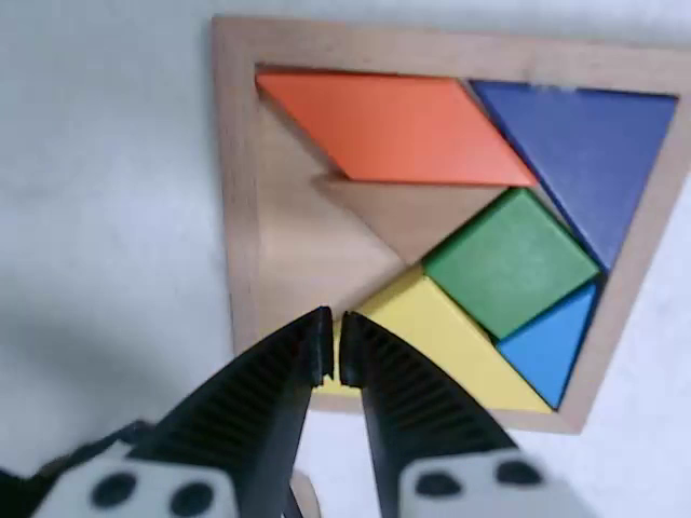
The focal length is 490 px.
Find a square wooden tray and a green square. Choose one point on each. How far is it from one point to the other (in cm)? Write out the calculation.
Square wooden tray: at (274, 236), depth ≈ 17.5 cm
Green square: at (510, 263), depth ≈ 16.3 cm
Gap in the image plane ≈ 8.1 cm
Depth gap = 17.5 - 16.3 = 1.2 cm
Total distance = √(gap in the image plane² + depth gap²) = √(8.1² + 1.2²) = 8.2 cm
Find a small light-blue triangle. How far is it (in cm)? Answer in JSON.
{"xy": [541, 350], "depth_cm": 18.0}
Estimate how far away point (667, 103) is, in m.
0.132
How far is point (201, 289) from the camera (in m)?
0.191
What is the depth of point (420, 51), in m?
0.133
